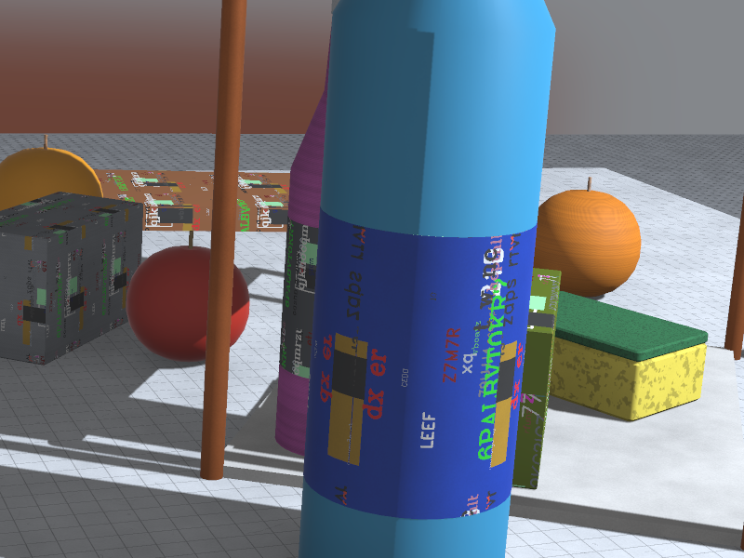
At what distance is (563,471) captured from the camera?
2.646 feet

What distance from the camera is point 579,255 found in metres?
1.132

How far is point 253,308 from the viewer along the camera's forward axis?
108.2 centimetres

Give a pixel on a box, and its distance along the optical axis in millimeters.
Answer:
(65, 272), 940 millimeters

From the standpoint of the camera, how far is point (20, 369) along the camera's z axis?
0.923 meters

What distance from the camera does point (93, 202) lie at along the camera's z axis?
1018 millimetres

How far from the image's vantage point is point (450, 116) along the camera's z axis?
1.994ft

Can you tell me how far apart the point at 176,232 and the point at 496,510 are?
2.174 ft

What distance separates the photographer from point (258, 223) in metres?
1.301

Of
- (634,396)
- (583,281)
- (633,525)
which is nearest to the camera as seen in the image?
(633,525)

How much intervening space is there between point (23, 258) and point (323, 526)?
331 millimetres

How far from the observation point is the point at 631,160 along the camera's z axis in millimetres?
5686

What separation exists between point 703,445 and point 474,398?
0.259m

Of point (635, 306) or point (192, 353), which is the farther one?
point (635, 306)

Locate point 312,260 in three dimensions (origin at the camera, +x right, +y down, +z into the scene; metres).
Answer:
(-0.029, -0.009, 0.780)

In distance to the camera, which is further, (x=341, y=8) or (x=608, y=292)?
(x=608, y=292)

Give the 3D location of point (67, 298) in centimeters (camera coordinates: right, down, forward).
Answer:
(-17.7, 1.2, 94.7)

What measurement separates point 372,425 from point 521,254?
0.089 metres
